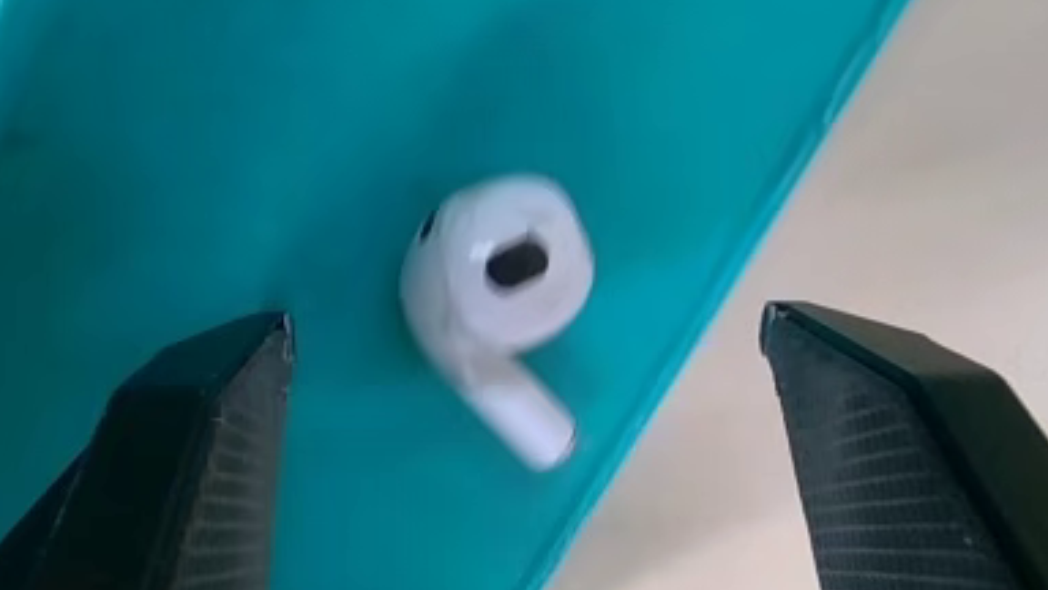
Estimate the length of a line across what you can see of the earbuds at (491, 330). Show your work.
Real size ≈ 2.9 cm
Edge pixels: (481, 415), (509, 179)
Size in the image = √((509 - 481)² + (415 - 179)²) = 238 px
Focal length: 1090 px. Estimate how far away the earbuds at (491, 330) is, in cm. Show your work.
Depth = focal length × real size / size in the image = 1090 × 2.9 / 238 = 13.3 cm
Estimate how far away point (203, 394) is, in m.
0.075
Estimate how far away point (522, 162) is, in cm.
13.5
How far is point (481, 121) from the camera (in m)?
0.133
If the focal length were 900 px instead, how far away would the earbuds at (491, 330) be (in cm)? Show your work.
Depth = focal length × real size / size in the image = 900 × 2.9 / 238 = 11.0 cm
